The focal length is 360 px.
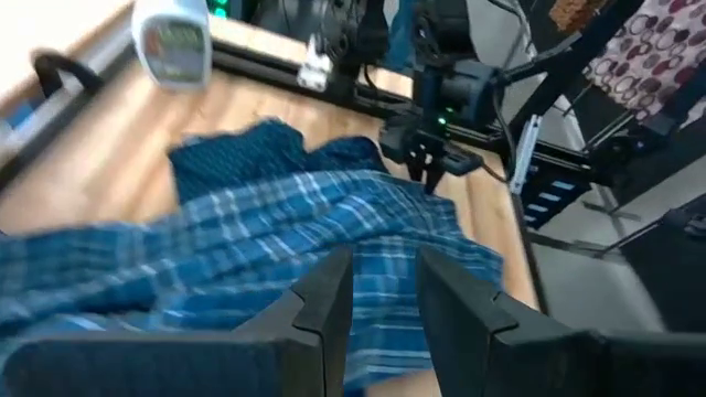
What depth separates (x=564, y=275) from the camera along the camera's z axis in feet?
5.397

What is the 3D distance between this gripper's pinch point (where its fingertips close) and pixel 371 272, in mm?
325

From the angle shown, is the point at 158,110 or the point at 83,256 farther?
the point at 158,110

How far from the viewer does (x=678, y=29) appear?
2162 millimetres

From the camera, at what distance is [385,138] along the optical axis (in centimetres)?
51.2

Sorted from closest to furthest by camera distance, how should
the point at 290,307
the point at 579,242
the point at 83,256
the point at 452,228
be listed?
the point at 290,307 → the point at 83,256 → the point at 452,228 → the point at 579,242

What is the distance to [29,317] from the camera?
0.297m

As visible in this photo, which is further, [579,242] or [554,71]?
[579,242]

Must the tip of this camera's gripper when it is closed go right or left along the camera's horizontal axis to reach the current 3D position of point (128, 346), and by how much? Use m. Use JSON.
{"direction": "left", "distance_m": 0.032}

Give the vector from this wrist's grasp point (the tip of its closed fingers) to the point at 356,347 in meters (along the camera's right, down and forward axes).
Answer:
(-0.009, 0.139, 0.277)

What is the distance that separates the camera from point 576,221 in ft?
6.279

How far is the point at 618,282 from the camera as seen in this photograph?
1.724 meters

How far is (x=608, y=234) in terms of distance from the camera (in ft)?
6.330

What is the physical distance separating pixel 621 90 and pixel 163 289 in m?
3.046

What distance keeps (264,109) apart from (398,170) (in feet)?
0.851

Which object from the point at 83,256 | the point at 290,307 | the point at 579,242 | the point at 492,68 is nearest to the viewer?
the point at 290,307

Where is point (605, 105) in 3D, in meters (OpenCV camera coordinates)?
(1.796, -0.697, 2.548)

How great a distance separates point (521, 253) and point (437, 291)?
1.908ft

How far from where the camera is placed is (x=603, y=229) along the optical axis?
6.364 feet

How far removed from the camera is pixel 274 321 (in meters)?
0.061

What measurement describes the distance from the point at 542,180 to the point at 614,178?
0.549 feet

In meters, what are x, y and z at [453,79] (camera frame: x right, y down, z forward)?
(0.126, -0.157, 0.458)

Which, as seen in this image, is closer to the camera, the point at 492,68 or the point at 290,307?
the point at 290,307

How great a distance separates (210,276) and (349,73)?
0.454 meters

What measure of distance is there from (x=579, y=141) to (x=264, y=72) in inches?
106.49

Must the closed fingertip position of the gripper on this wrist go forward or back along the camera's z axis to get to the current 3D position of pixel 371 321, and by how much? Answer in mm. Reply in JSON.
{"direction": "forward", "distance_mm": 294}

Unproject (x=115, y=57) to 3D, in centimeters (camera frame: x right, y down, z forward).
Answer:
(-39.4, -23.6, 57.9)
